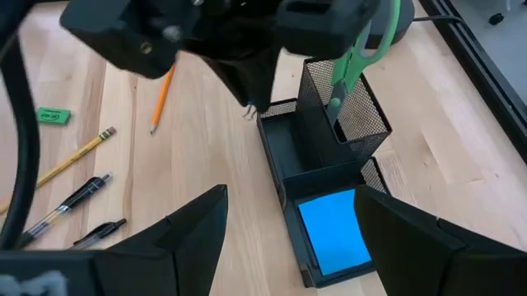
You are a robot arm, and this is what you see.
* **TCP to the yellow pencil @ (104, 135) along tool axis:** 22.6 cm
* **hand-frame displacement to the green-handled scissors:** right 7.7 cm, up 4.5 cm, forward 17.6 cm
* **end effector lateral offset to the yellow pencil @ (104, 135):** left 21.5 cm
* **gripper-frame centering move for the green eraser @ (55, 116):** left 28.5 cm, down 2.5 cm
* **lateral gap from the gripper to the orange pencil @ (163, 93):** left 15.1 cm
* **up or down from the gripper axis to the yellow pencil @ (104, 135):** down
